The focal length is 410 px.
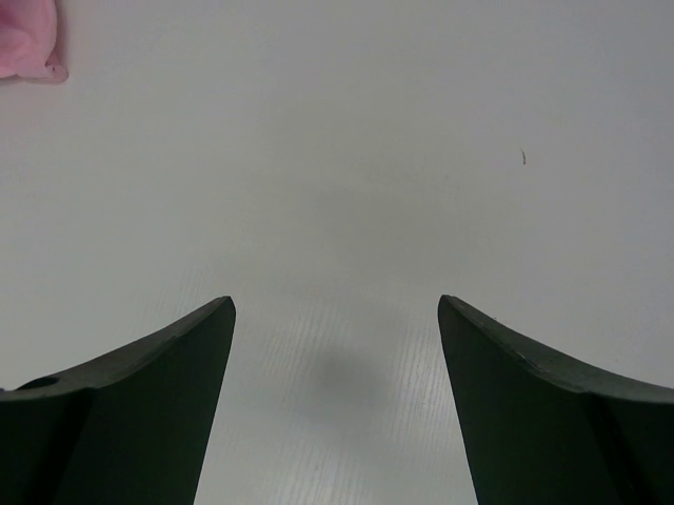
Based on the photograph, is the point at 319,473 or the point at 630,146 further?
the point at 630,146

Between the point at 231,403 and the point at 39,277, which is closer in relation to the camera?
the point at 231,403

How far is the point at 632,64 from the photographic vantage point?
38.0 centimetres

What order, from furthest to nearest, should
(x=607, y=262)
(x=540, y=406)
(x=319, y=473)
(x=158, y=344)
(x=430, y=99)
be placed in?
(x=430, y=99) → (x=607, y=262) → (x=319, y=473) → (x=158, y=344) → (x=540, y=406)

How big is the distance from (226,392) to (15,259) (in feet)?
0.742

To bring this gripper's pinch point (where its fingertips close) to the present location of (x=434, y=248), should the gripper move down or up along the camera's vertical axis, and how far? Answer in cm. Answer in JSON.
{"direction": "up", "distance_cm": 2.5}

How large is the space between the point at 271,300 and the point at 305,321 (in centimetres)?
3.4

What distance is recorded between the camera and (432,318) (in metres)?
0.332

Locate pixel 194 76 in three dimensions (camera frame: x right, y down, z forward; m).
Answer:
(-0.139, -0.176, 0.394)

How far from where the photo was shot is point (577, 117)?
369 millimetres

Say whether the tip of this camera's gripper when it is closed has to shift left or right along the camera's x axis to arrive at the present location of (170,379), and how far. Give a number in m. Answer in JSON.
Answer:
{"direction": "left", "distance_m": 0.038}

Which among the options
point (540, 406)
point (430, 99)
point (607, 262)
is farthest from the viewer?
point (430, 99)

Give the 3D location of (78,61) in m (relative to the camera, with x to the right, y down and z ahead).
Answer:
(-0.258, -0.195, 0.404)

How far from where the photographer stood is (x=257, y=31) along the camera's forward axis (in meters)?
0.404

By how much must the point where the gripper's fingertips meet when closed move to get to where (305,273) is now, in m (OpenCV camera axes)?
(-0.026, -0.005, 0.195)

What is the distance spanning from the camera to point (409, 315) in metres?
0.333

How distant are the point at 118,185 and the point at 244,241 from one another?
0.131m

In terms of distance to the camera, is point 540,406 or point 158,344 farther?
point 158,344

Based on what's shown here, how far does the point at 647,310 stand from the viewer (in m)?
0.327

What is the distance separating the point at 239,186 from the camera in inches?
14.37

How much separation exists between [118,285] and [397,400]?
251mm

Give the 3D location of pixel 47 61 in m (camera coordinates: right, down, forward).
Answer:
(-0.284, -0.193, 0.398)

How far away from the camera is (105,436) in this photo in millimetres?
70

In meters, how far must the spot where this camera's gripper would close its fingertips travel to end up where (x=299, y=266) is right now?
0.199

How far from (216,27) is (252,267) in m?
0.251

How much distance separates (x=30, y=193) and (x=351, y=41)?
0.333m

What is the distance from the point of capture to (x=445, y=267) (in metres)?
0.341
